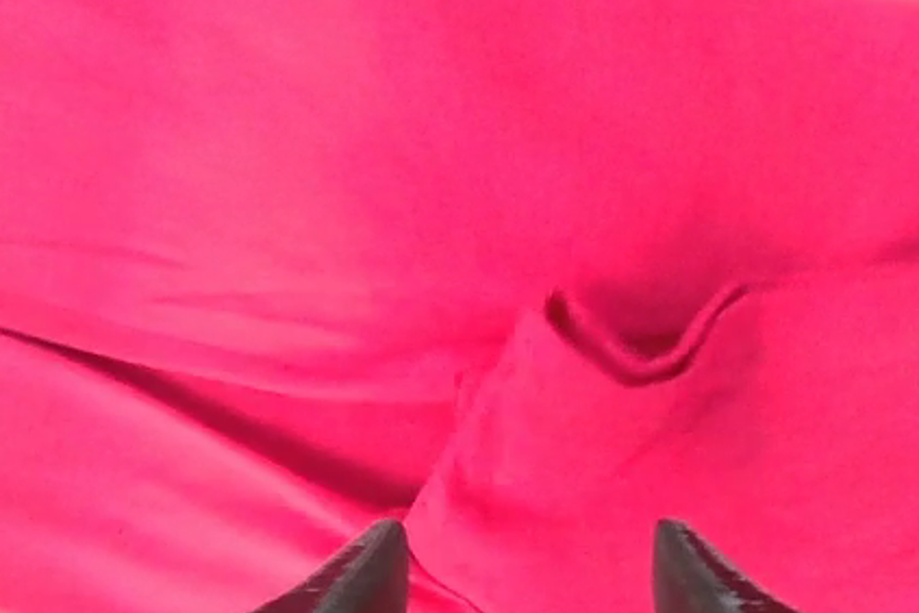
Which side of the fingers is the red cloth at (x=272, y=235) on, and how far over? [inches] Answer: left 2.8
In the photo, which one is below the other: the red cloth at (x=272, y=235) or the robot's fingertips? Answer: the robot's fingertips
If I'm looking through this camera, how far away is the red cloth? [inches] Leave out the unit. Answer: 8.9
